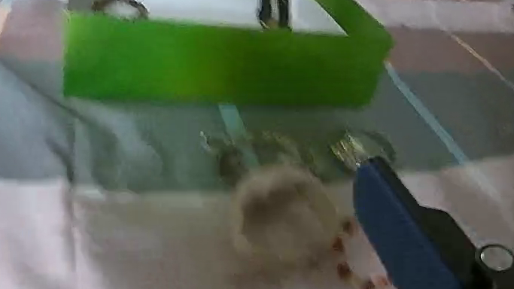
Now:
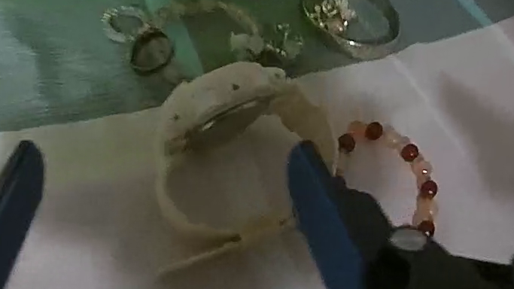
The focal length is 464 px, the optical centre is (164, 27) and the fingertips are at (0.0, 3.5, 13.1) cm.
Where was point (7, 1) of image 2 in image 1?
[136, 116]
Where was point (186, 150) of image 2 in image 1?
[254, 211]
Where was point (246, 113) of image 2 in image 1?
[289, 194]
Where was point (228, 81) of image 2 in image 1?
[279, 173]
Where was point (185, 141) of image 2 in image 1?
[254, 205]
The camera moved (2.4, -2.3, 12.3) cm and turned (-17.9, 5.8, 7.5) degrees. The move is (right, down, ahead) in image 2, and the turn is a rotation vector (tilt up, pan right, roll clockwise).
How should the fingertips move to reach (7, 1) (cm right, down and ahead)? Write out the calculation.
Match in image 1: (136, 116)
Lens distortion: too large to triangulate
Depth ≈ 22.0 cm
Right of the camera ≈ -7.8 cm
Down from the camera ≈ -1.3 cm
Offset = (right, down, depth) - fingertips = (-7.8, -1.3, 22.0) - (0.0, 3.5, 13.1) = (-7.8, -4.8, 8.9) cm
Is that point where the fingertips would close? no
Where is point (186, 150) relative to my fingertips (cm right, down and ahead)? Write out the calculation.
Match in image 1: (254, 211)
Lens distortion: too large to triangulate
Depth ≈ 16.9 cm
Right of the camera = (x - centre x) * depth / focal length = (186 - 164) * 16.9 / 464 = 0.8 cm
Down from the camera = (y - centre y) * depth / focal length = (150 - 27) * 16.9 / 464 = 4.5 cm
Offset = (right, down, depth) - fingertips = (0.8, 4.5, 16.9) - (0.0, 3.5, 13.1) = (0.8, 1.0, 3.8) cm
Is that point where the fingertips would close? no
